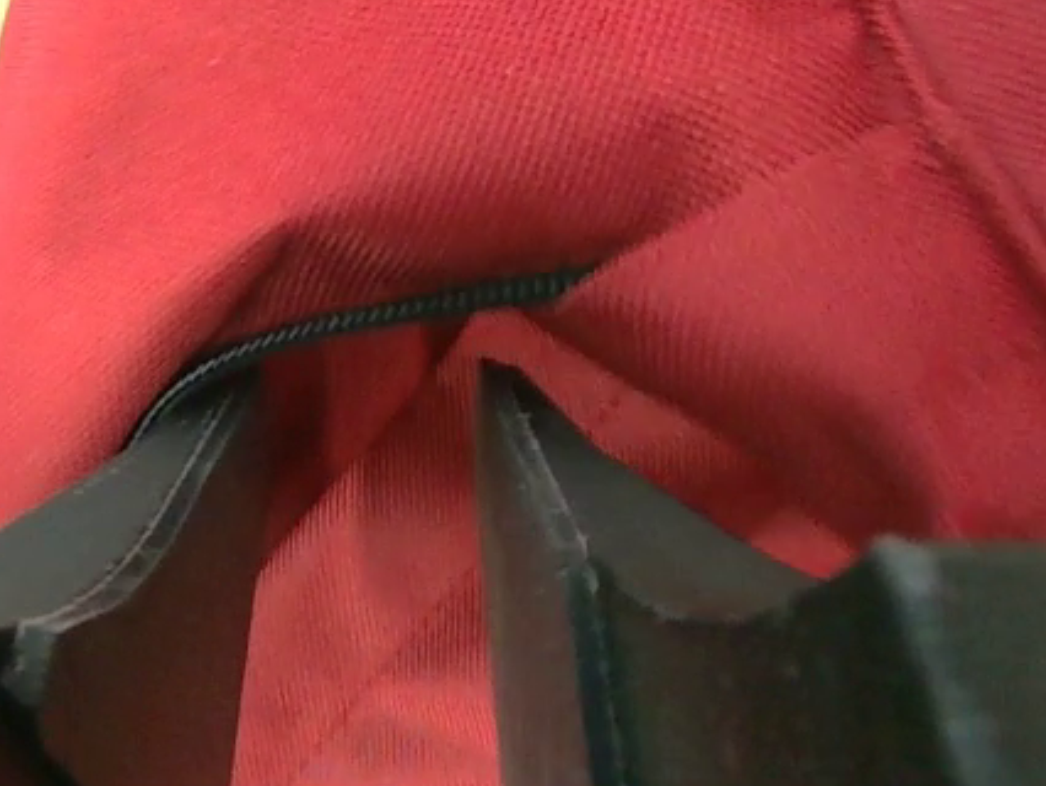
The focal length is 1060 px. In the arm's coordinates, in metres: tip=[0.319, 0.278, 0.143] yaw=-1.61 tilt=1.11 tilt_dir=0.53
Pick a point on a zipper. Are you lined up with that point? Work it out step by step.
Zipper: pixel (369, 322)
Going straight down, the gripper lands at: (325, 394)
Error right in the picture ≈ 0.024 m
Error up in the picture ≈ 0.012 m
Picture right, in the arm's axes = (cos(yaw), sin(yaw)) = (cos(-1.61), sin(-1.61)) = (-0.039, -0.999)
Picture up, in the arm's axes = (-sin(yaw), cos(yaw)) = (0.999, -0.039)
Move = error right * picture right + error up * picture up = 0.024 * (-0.039, -0.999) + 0.012 * (0.999, -0.039) = (0.011, -0.024) m
Goal = tip + move = (0.319, 0.278) + (0.011, -0.024) = (0.330, 0.254) m
Length of the move = sqrt(0.011^2 + (-0.024)^2) = 0.026 m
Lined up (within 0.02 m)? 0.026 >= 0.02, so no
